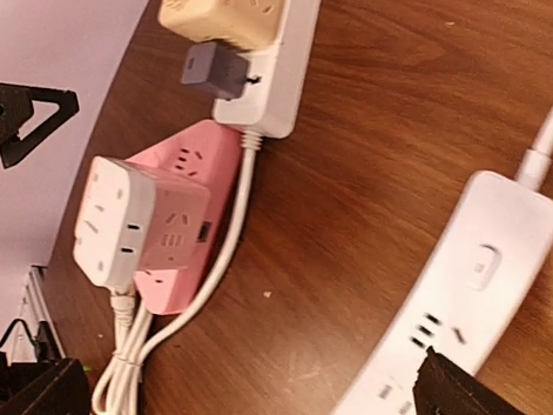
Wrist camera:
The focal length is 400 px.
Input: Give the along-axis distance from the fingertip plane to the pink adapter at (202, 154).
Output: 0.194 metres.
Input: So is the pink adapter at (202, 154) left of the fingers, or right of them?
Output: Left.
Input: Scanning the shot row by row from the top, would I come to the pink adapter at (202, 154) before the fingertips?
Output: Yes.
